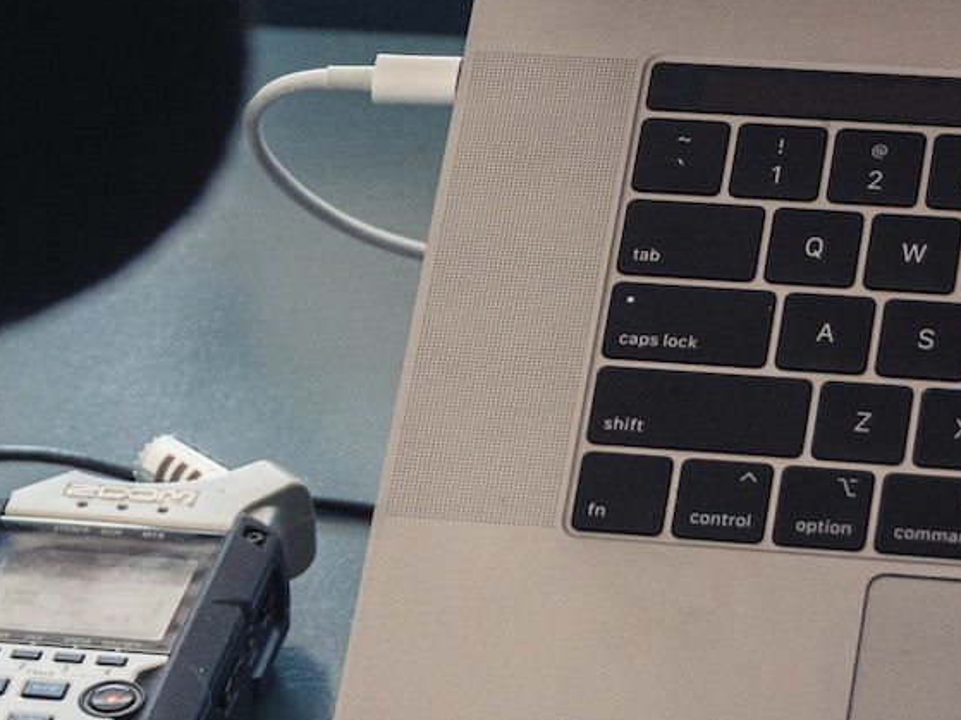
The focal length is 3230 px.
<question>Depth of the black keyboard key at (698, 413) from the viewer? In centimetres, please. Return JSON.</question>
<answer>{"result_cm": 60.3}</answer>
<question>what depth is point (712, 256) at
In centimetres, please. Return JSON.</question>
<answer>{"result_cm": 61.7}</answer>
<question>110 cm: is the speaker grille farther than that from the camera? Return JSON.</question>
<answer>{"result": false}</answer>
